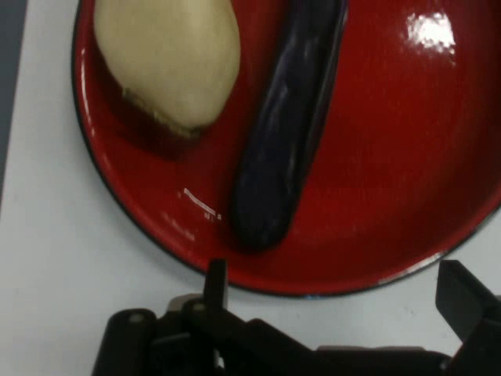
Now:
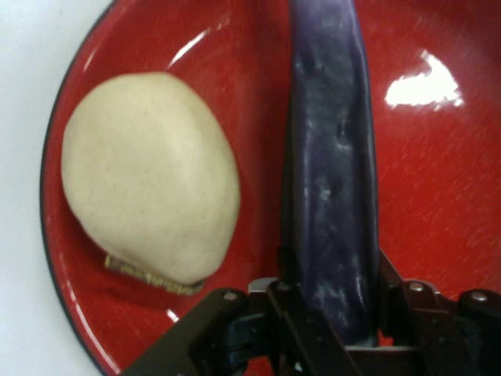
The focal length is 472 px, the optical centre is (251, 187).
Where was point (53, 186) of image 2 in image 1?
[82, 31]
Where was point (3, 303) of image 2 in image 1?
[30, 138]
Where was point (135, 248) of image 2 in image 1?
[146, 85]
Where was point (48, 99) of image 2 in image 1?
out of view
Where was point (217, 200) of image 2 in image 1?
[219, 56]
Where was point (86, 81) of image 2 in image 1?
out of view
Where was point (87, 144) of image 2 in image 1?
out of view
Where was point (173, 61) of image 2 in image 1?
out of view
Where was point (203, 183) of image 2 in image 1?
[208, 37]
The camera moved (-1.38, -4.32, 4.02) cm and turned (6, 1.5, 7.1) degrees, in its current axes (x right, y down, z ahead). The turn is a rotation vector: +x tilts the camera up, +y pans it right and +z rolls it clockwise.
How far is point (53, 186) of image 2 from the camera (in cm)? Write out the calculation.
Same point in image 1: (82, 31)
Lens distortion: small
Without the rotation = (82, 31) rotated by (-6, -1.5, -7.1) degrees = (58, 105)
Disparity in y = 105 - 186 = -81 px
Pixels from centre = 105 - 187 = -82 px
Depth = (focal length * move down - pixels from centre * move ahead) / disparity = (472 * (-4.32) - (-82) * 4.02) / (-81) = (-2039.04 - (-329.64)) / (-81) = -1709.4 / (-81) = 21.1 cm
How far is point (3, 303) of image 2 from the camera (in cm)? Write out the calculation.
Same point in image 1: (30, 138)
Lens distortion: small
Without the rotation = (30, 138) rotated by (-6, -1.5, -7.1) degrees = (14, 216)
Disparity in y = 216 - 303 = -87 px
Pixels from centre = 216 - 187 = 29 px
Depth = (focal length * move down - pixels from centre * move ahead) / disparity = (472 * (-4.32) - 29 * 4.02) / (-87) = (-2039.04 - 116.58) / (-87) = -2155.62 / (-87) = 24.8 cm
